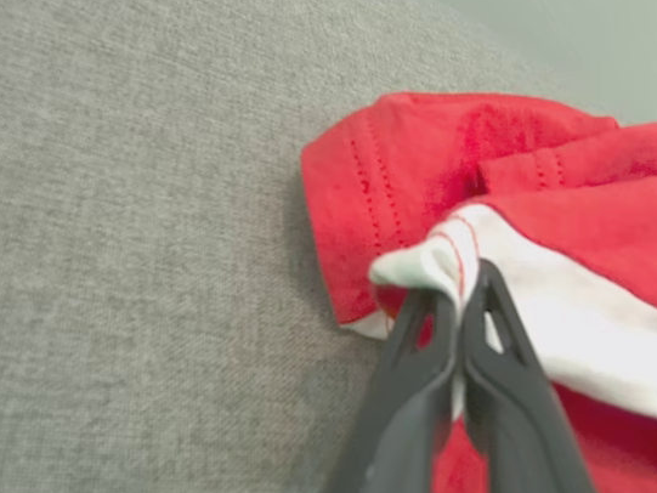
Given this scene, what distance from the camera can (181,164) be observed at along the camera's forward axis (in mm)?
140

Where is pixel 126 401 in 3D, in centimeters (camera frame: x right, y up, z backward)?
(-3.3, -2.6, -10.5)

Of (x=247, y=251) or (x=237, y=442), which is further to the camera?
(x=247, y=251)

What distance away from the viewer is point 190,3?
0.180 meters

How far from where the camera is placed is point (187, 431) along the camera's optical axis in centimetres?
10.6

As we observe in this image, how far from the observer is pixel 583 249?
109 mm

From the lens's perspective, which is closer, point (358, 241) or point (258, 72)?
point (358, 241)

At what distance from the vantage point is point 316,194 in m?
0.129

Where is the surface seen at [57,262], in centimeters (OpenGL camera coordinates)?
(-4.7, -0.3, -11.4)

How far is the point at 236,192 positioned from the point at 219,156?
0.011 m

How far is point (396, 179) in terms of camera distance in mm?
126

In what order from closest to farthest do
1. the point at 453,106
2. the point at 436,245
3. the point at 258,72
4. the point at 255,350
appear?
the point at 436,245
the point at 255,350
the point at 453,106
the point at 258,72

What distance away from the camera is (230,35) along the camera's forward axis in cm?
17.8

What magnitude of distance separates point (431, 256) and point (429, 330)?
0.50 inches

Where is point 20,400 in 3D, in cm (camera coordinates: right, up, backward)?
(-4.6, -2.3, -9.9)

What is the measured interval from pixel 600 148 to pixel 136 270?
10.9 centimetres

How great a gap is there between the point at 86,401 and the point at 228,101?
0.086 m

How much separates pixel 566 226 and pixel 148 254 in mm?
82

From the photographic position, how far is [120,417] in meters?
0.103

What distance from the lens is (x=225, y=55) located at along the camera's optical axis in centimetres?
17.1

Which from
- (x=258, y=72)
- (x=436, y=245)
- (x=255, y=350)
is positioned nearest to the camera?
(x=436, y=245)
